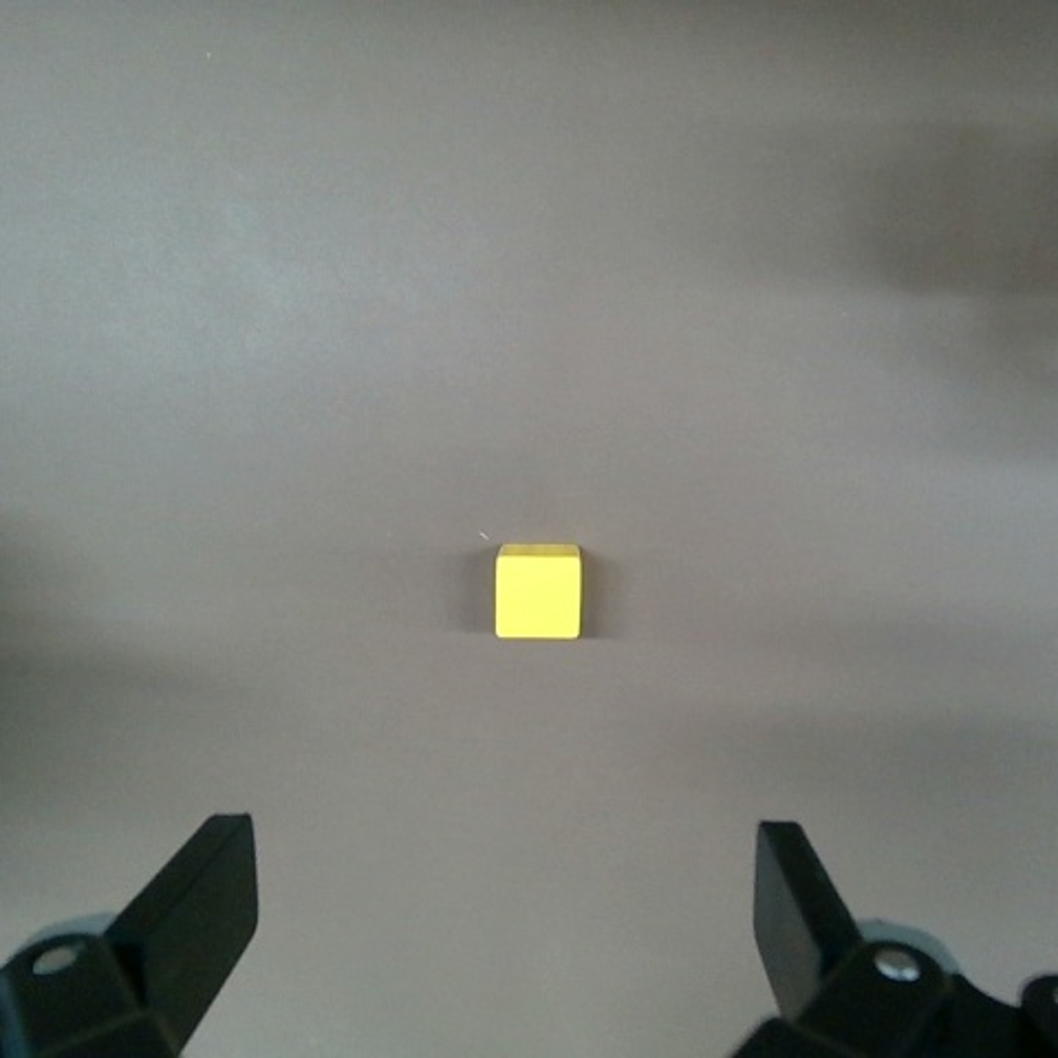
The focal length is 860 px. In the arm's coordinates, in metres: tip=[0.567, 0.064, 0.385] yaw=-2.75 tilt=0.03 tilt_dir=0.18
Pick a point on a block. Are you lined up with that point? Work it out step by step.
Block: at (538, 591)
Where the gripper would land: (565, 571)
Error right in the picture ≈ -0.015 m
Error up in the picture ≈ -0.012 m
Picture right, in the arm's axes = (cos(yaw), sin(yaw)) = (cos(-2.75), sin(-2.75)) = (-0.924, -0.382)
Picture up, in the arm's axes = (-sin(yaw), cos(yaw)) = (0.382, -0.924)
Move = error right × picture right + error up × picture up = -0.015 × (-0.924, -0.382) + (-0.012) × (0.382, -0.924) = (0.009, 0.017) m
Goal = tip + move = (0.567, 0.064) + (0.009, 0.017) = (0.576, 0.081) m
Distance to move = √(0.009² + 0.017²) = 0.019 m
Lined up (within 0.02 m)? 0.019 < 0.02, so yes
